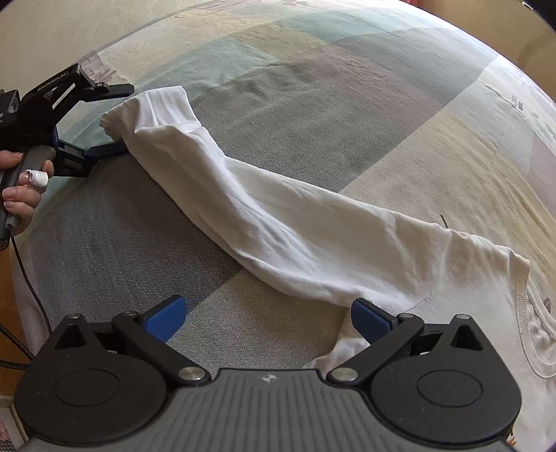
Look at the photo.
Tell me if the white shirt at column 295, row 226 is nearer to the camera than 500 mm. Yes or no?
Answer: Yes.
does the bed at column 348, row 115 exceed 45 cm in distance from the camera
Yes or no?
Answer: No.
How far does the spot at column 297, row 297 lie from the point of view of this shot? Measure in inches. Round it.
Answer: Roughly 8 in.
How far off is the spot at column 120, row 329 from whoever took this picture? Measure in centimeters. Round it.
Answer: Roughly 7 cm.
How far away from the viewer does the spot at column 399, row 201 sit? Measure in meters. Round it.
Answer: Roughly 0.22 m.
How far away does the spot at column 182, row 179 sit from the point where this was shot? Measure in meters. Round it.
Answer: Roughly 0.22 m.
